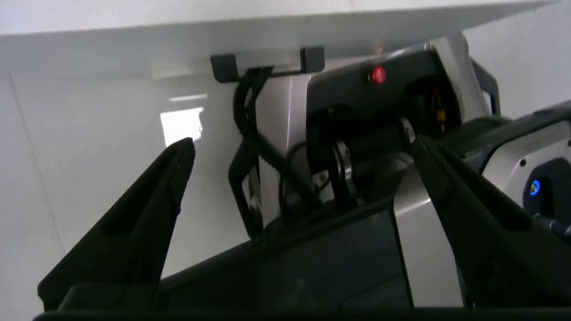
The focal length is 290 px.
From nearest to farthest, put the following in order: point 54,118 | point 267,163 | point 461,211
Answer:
point 461,211 < point 267,163 < point 54,118

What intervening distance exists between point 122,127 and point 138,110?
50 millimetres

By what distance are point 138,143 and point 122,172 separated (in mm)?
73

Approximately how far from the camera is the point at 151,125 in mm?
609

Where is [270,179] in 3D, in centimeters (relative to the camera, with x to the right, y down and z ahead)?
(-1.8, 2.2, 42.4)

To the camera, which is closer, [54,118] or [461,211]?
[461,211]

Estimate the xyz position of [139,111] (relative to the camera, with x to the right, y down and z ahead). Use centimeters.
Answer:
(-29.7, -11.1, 60.1)

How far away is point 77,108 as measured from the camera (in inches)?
22.77

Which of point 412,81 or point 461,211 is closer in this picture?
point 461,211

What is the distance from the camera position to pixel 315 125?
43.8cm

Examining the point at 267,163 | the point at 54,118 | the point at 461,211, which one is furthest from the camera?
the point at 54,118

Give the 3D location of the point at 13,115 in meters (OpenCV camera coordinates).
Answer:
(-0.515, -0.094, 0.556)

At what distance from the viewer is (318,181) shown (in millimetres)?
454

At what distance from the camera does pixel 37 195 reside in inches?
23.20

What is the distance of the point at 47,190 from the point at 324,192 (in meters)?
0.561

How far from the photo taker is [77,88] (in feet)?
1.846

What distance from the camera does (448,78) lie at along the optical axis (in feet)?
1.567

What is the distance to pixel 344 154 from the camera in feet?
1.528

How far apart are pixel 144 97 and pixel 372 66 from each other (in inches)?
17.66

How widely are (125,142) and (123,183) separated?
0.089m

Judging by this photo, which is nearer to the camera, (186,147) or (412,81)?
(186,147)

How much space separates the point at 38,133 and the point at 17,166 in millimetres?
78

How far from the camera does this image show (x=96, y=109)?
1.927 ft
